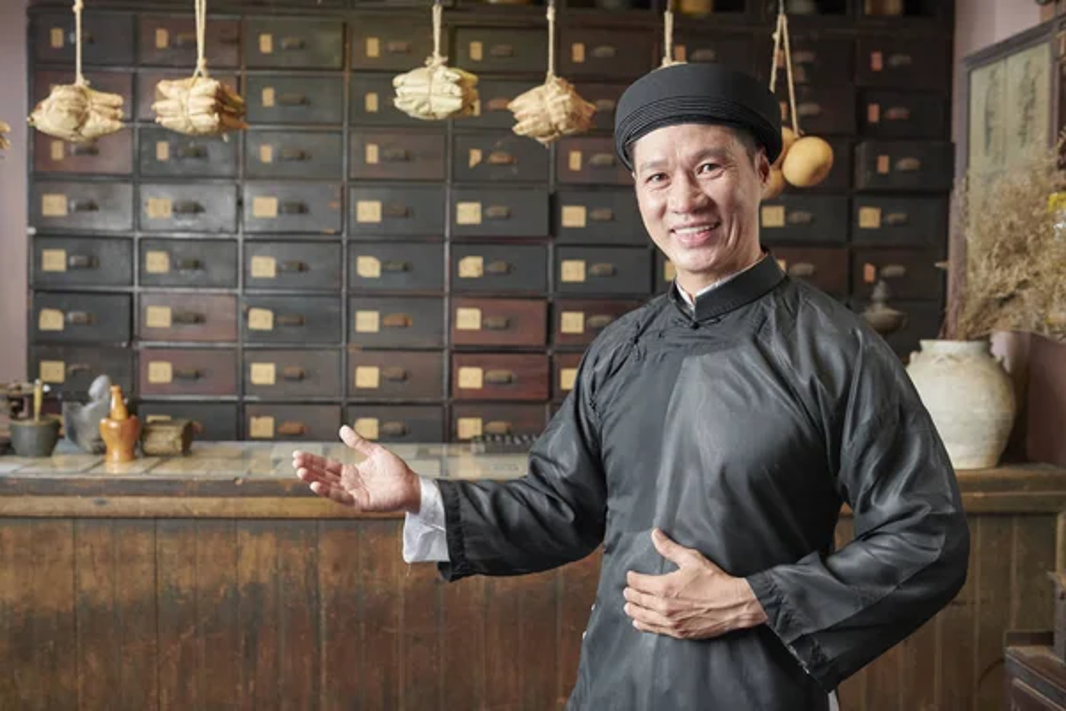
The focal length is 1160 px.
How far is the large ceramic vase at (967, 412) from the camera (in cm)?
277.7
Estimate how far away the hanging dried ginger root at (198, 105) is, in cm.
297.7
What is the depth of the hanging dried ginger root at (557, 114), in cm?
304.5
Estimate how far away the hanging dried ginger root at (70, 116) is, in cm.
303.3
